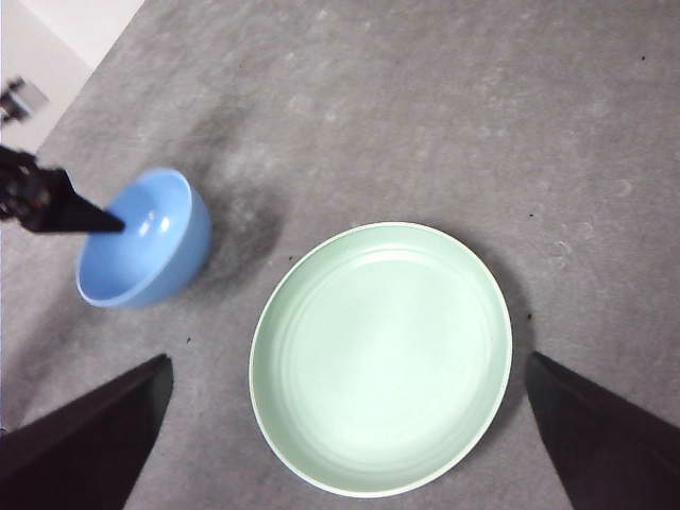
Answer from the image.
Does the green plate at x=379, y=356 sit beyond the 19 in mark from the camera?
no

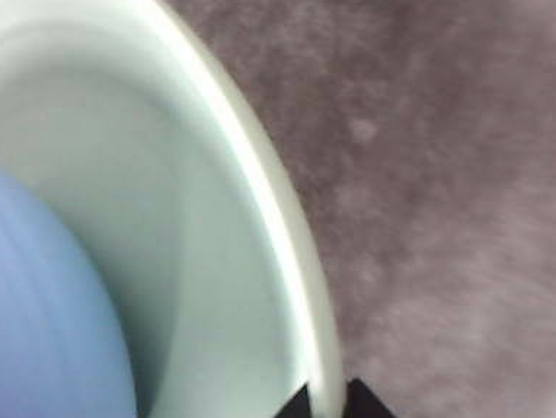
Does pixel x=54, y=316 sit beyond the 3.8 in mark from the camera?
yes

